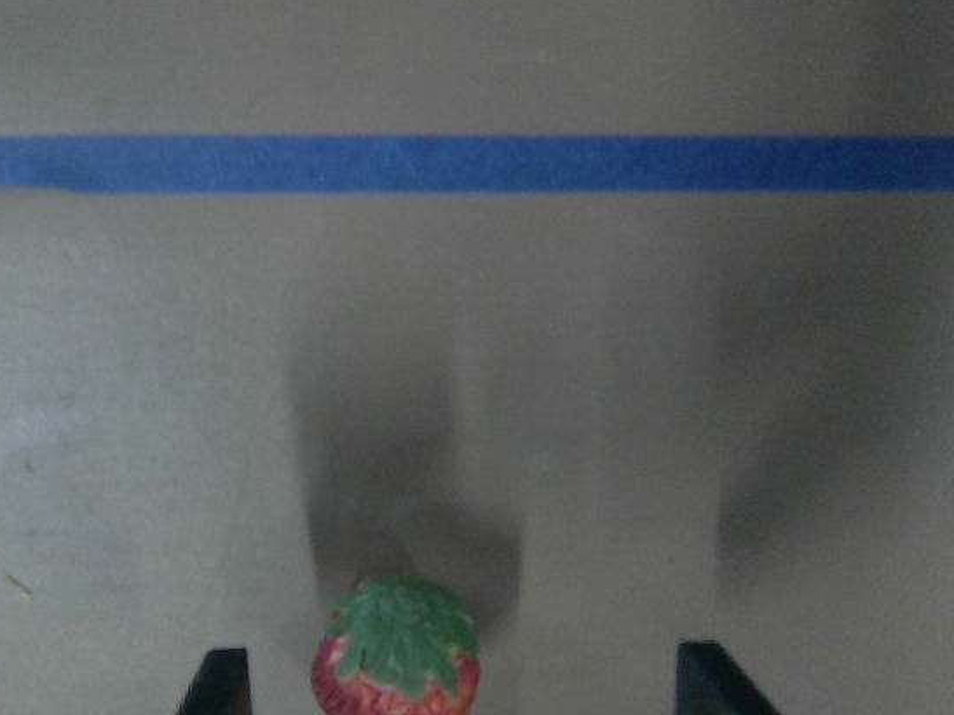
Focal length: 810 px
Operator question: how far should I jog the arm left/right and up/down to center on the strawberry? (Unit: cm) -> Left 1.2 cm, up 0.8 cm
